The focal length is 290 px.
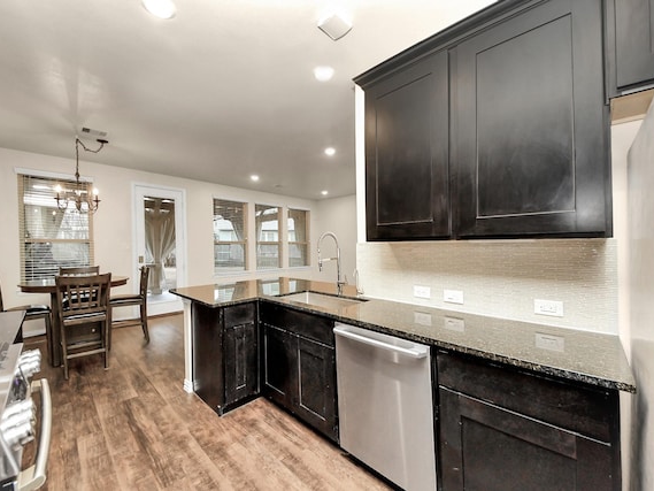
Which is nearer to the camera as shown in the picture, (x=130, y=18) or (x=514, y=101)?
(x=514, y=101)

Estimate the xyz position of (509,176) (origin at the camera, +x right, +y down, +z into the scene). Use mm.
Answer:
(830, -314, 1363)

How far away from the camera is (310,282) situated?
3.27 m

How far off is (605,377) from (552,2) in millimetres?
1458

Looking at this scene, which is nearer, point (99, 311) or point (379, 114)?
point (379, 114)

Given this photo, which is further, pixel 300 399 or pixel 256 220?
pixel 256 220

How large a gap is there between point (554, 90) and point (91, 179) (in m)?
5.51

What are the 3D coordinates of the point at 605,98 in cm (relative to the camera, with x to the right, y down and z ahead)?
(105, -56, 114)

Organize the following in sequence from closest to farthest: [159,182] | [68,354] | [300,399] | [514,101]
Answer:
[514,101] → [300,399] → [68,354] → [159,182]

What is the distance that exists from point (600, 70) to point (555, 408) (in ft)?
4.15

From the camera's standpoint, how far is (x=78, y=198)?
11.2 feet

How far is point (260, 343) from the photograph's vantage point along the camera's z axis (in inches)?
93.7

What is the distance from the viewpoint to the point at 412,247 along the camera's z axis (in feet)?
6.84

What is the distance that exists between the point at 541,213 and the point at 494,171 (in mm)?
278

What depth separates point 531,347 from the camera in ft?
4.00

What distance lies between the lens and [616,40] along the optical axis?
112cm

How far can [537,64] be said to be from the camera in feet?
4.23

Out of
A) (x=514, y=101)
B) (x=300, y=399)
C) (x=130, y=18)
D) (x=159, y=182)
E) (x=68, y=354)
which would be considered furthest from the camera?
(x=159, y=182)

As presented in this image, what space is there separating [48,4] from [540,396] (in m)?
2.91

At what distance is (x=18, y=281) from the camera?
381cm

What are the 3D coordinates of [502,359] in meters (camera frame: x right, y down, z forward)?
(0.67, 0.43, 1.14)

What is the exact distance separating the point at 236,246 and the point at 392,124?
5293mm

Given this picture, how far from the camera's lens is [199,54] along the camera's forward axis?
193cm
